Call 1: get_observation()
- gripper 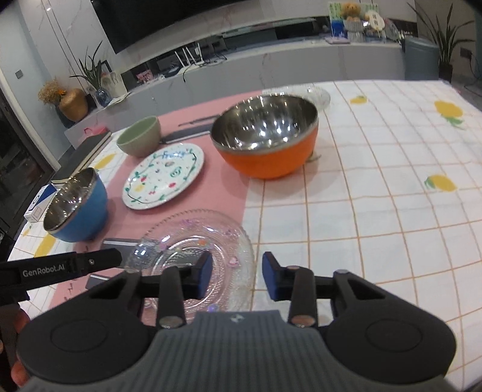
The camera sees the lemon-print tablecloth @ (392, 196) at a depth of 207 millimeters.
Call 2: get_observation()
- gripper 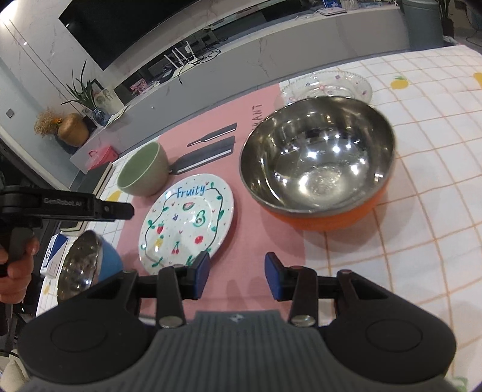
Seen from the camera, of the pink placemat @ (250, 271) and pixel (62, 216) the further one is the pink placemat @ (250, 271).
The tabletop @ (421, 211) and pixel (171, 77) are 1588 millimeters apart.
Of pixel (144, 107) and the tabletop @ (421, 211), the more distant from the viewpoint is pixel (144, 107).
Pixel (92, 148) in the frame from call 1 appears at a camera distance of 536 millimeters.
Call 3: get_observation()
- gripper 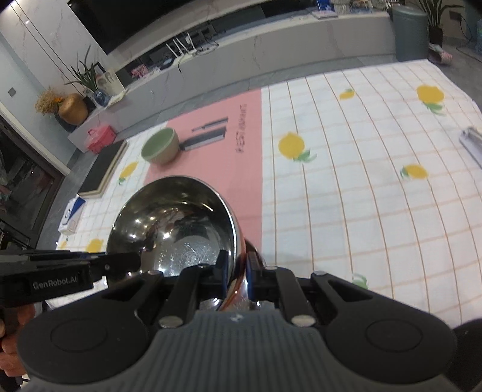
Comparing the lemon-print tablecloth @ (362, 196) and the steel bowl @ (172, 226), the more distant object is the lemon-print tablecloth.
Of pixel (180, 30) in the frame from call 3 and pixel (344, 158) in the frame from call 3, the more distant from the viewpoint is pixel (180, 30) in the frame from call 3.
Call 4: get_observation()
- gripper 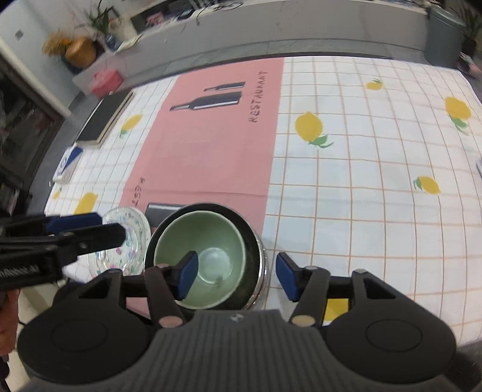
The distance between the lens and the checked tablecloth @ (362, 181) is 286 millimeters.
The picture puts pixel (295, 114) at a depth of 371 millimeters.
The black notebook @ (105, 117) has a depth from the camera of 554 millimeters.
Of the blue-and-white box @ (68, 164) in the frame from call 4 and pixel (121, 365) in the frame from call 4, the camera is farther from the blue-and-white box @ (68, 164) in the frame from call 4.
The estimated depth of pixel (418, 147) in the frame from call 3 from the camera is 278 millimeters.
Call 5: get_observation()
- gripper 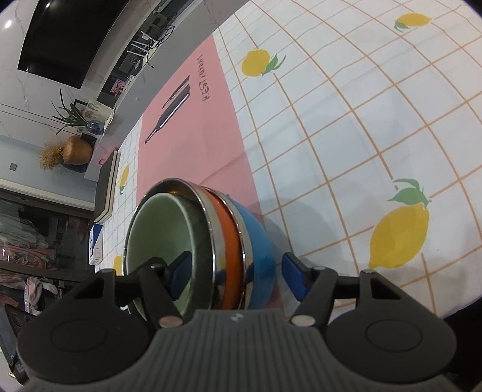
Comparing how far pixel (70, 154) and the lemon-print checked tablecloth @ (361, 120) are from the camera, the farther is pixel (70, 154).
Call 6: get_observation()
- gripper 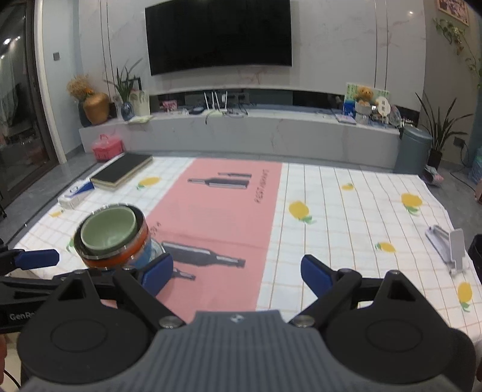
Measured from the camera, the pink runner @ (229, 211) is 518 millimeters away.
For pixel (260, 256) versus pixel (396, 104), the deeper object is pixel (396, 104).
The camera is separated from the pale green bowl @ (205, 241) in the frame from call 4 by 240 millimeters.
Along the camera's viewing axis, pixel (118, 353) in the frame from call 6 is 40 millimeters out.
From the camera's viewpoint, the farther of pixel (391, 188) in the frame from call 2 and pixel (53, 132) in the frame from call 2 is pixel (53, 132) in the frame from call 2.
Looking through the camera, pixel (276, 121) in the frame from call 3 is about 436 millimeters away.
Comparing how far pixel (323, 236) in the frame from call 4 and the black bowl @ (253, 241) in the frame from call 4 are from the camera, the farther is pixel (323, 236) in the frame from call 4.
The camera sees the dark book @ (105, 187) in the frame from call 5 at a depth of 602 millimeters.
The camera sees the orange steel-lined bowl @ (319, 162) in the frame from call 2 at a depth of 194 millimeters.
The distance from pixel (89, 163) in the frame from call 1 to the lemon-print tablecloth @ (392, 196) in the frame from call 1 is 662 millimeters.
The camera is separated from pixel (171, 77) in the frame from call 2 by 1330 millimeters.
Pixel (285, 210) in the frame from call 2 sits 140 millimeters from the camera.
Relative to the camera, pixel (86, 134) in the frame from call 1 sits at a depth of 1699 millimeters.
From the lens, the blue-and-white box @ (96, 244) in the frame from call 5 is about 586 millimeters away.
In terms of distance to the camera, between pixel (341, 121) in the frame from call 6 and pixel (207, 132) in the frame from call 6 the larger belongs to pixel (207, 132) in the frame from call 6.
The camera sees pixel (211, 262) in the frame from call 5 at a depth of 107 millimeters.
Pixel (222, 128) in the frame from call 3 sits 496 millimeters from the camera.
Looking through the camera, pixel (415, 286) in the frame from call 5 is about 109 millimeters away.
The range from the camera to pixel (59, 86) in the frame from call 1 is 1625 millimeters.
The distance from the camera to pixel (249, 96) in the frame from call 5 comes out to 263 millimeters.
